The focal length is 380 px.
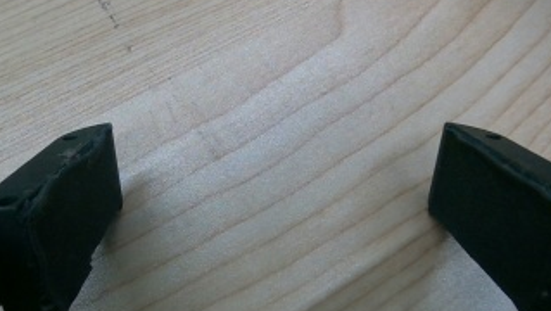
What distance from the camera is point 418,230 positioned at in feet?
0.33

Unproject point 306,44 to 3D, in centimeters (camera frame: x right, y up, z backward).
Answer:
(1.0, 3.6, -12.2)

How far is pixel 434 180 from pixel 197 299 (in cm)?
6.4

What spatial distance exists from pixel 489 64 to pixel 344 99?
5.0cm

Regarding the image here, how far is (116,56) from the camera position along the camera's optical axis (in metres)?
0.12

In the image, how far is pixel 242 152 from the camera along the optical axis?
0.345 ft

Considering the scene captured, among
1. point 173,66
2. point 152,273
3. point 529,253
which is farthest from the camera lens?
point 173,66

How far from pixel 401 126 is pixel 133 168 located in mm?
78

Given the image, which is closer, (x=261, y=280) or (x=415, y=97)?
(x=261, y=280)

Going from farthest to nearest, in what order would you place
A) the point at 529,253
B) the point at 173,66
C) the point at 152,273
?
the point at 173,66, the point at 152,273, the point at 529,253

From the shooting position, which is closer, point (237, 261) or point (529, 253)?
point (529, 253)

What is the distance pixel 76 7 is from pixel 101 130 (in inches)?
2.68

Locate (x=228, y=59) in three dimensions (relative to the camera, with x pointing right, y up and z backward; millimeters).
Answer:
(-15, 30, -118)

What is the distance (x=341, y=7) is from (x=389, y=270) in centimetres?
8.6

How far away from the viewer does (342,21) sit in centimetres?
12.7

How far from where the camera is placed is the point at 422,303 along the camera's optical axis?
0.09 meters

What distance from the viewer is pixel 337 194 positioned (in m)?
0.10

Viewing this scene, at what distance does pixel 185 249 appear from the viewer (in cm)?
9.4

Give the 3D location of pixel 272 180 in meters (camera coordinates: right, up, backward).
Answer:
(-0.001, -0.007, -0.103)

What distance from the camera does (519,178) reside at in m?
0.07

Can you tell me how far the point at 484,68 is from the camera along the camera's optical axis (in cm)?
12.3

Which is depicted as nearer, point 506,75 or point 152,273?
point 152,273

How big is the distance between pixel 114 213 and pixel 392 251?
7.1 centimetres
